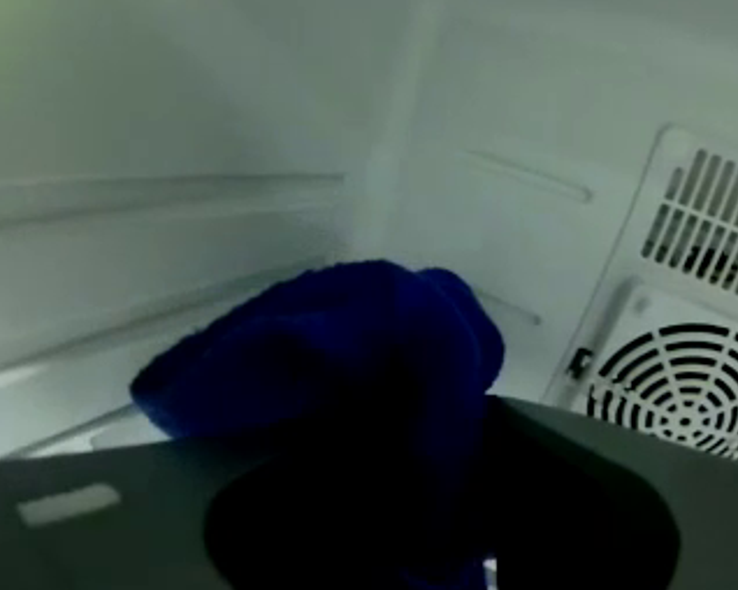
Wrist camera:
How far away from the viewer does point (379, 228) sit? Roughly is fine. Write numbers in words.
seventeen centimetres
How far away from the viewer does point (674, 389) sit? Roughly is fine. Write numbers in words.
eleven centimetres
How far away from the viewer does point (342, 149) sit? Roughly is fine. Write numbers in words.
fifteen centimetres
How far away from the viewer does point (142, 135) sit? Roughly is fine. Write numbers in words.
nine centimetres
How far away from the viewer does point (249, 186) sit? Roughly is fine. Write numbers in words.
twelve centimetres
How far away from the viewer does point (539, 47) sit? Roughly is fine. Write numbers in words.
eleven centimetres
